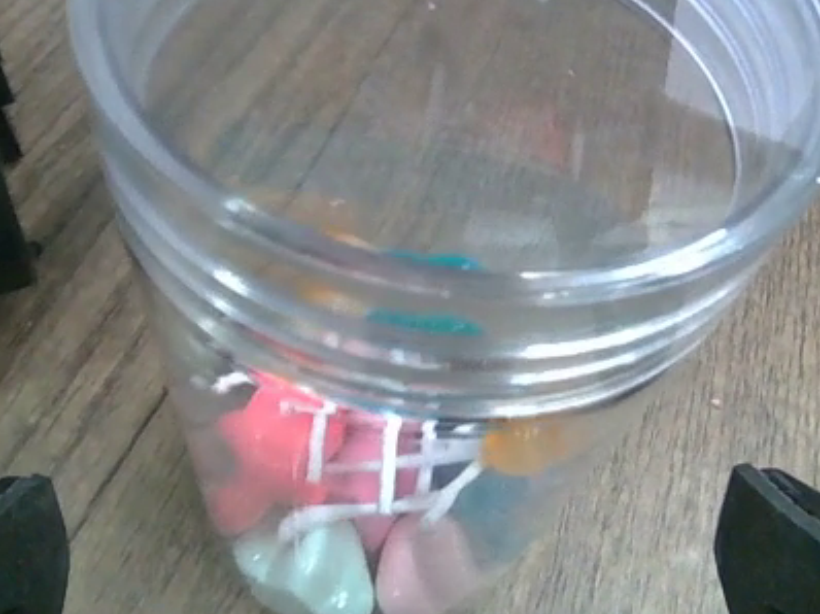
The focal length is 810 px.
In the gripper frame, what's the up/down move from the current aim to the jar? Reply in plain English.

In the wrist view, the vertical jog that puts the tool tip in line with the jar is 0.8 centimeters up.

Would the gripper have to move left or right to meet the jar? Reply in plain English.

In the photo, the jar is found to the right of the gripper.

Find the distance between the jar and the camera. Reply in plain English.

Measured from the camera, the jar is 23.5 centimeters away.

